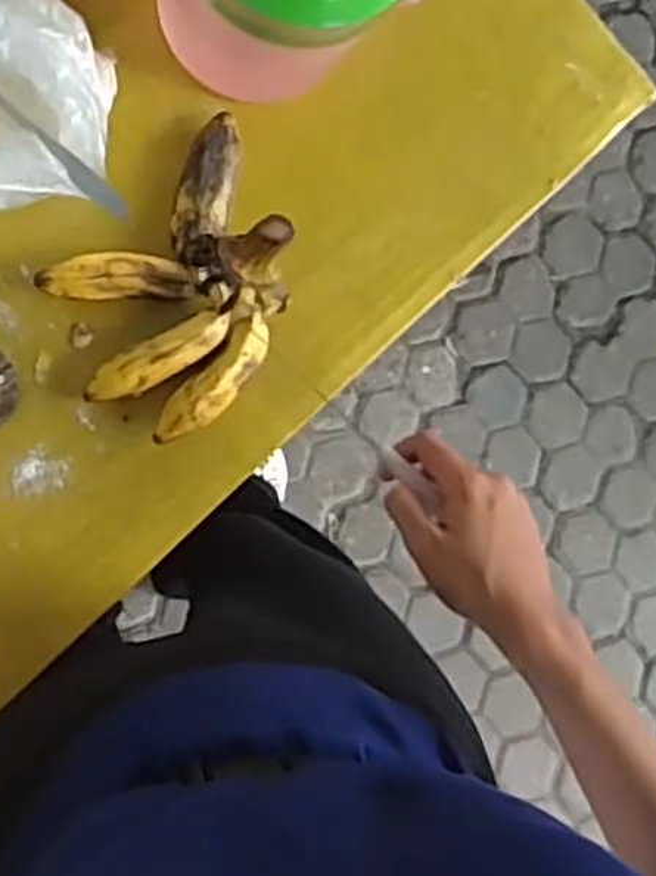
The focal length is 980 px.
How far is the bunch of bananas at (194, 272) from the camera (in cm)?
60.8
